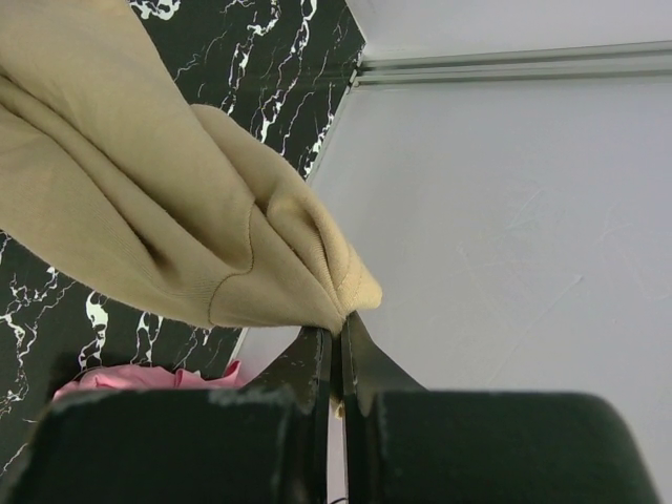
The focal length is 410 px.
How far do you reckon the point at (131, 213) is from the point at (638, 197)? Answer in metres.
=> Around 0.464 metres, point to point.
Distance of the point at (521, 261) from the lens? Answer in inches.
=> Maybe 17.5 inches.
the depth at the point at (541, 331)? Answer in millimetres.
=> 410 millimetres from the camera.
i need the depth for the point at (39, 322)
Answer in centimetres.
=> Close to 32.1 centimetres.
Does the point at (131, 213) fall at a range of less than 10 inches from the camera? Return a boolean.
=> True
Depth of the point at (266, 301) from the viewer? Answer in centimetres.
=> It's roughly 12.8 centimetres from the lens.
